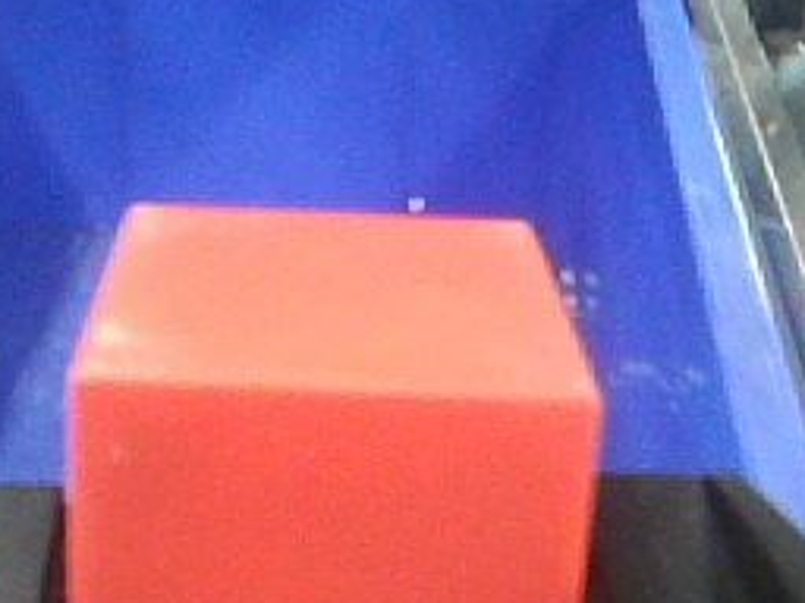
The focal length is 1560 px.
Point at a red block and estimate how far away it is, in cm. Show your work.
Pixel: (338, 412)
Opposite edges: (69, 507), (588, 524)
Size in the image = √((588 - 69)² + (524 - 507)²) = 519 px
Physical size ≈ 3.4 cm
Depth = focal length · physical size / size in the image = 1560 · 3.4 / 519 = 10.2 cm
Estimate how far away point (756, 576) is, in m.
0.099
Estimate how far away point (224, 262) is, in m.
0.116
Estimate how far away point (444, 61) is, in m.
0.722
